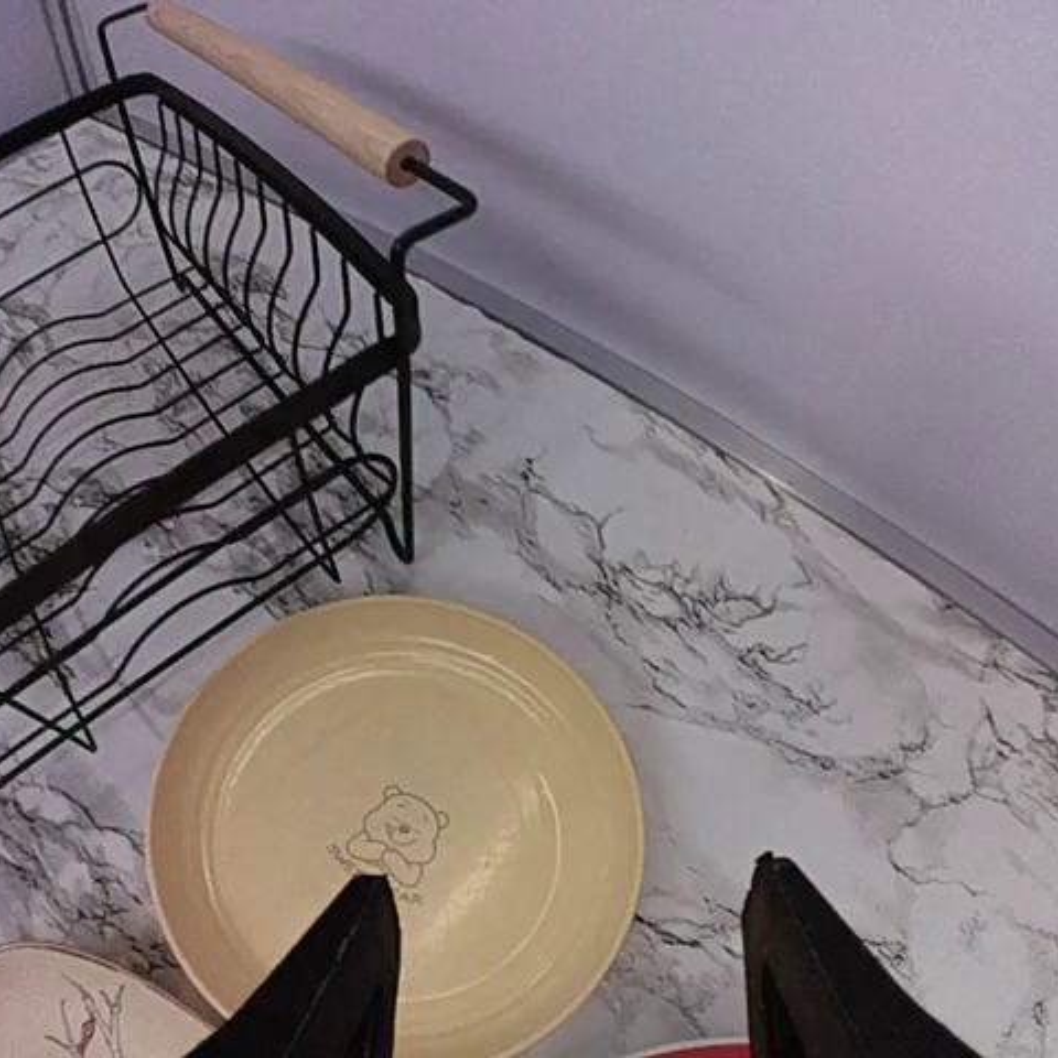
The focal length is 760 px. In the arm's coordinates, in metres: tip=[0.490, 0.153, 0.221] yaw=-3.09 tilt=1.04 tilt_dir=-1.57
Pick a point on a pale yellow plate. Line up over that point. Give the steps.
Pale yellow plate: pixel (393, 737)
Where the gripper would land: (520, 944)
Offset right in the image: about -0.056 m
Offset up in the image: about 0.085 m
Image right, in the arm's axes = (cos(yaw), sin(yaw)) = (cos(-3.09), sin(-3.09)) = (-0.999, -0.052)
Image up, in the arm's axes = (-sin(yaw), cos(yaw)) = (0.052, -0.999)
Move = offset right * image right + offset up * image up = -0.056 * (-0.999, -0.052) + 0.085 * (0.052, -0.999) = (0.060, -0.082) m
New position = tip + move = (0.490, 0.153) + (0.060, -0.082) = (0.550, 0.071) m
Distance to move = sqrt(0.060^2 + (-0.082)^2) = 0.102 m
Lined up before moving (within 0.02 m)? 0.102 >= 0.02, so no
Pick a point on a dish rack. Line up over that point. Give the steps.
Dish rack: pixel (120, 452)
Where the gripper would land: (520, 944)
Offset right in the image: about -0.234 m
Offset up in the image: about 0.235 m
Image right, in the arm's axes = (cos(yaw), sin(yaw)) = (cos(-3.09), sin(-3.09)) = (-0.999, -0.052)
Image up, in the arm's axes = (-sin(yaw), cos(yaw)) = (0.052, -0.999)
Move = offset right * image right + offset up * image up = -0.234 * (-0.999, -0.052) + 0.235 * (0.052, -0.999) = (0.246, -0.223) m
New position = tip + move = (0.490, 0.153) + (0.246, -0.223) = (0.736, -0.070) m
Distance to move = sqrt(0.246^2 + (-0.223)^2) = 0.332 m
Lined up before moving (within 0.02 m)? 0.332 >= 0.02, so no
